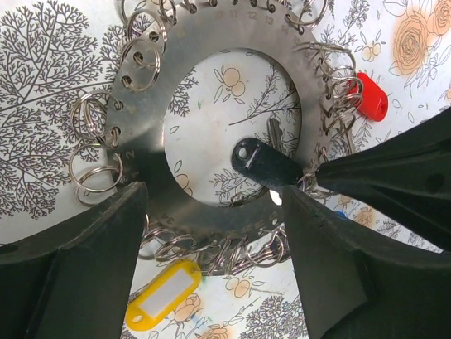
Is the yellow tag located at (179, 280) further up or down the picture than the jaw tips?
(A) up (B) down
(B) down
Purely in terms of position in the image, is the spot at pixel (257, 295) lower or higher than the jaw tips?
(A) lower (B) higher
(A) lower
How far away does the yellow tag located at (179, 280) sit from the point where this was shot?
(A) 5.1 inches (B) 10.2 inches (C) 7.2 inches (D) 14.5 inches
(C) 7.2 inches
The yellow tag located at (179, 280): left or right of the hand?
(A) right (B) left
(B) left
